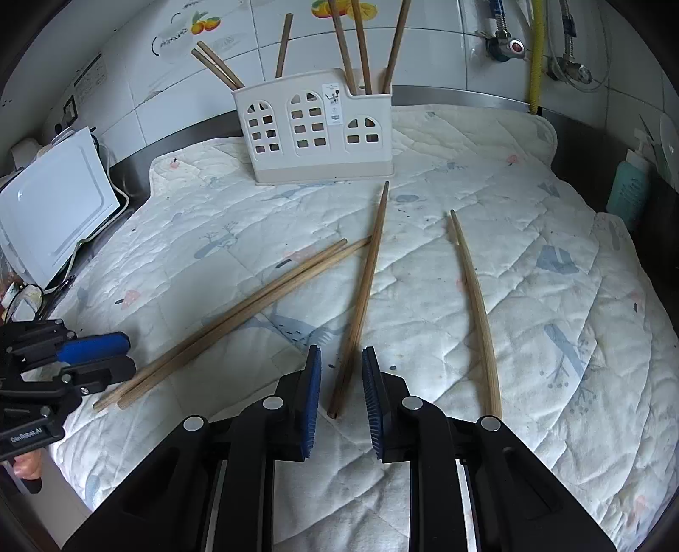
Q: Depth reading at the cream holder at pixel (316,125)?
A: 25.9 cm
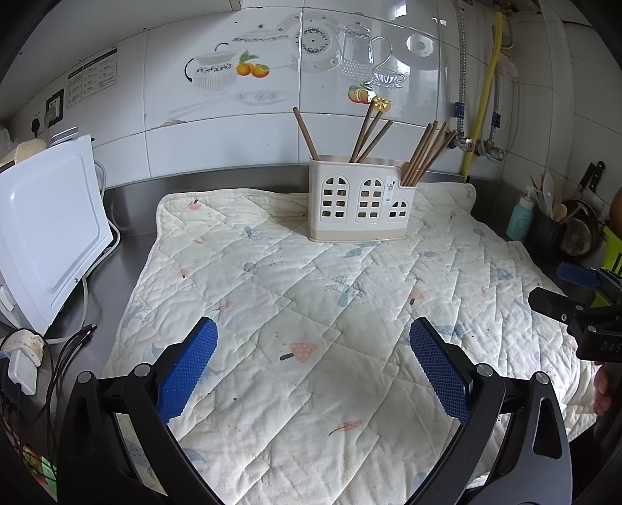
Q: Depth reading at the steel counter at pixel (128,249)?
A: 40.1 cm
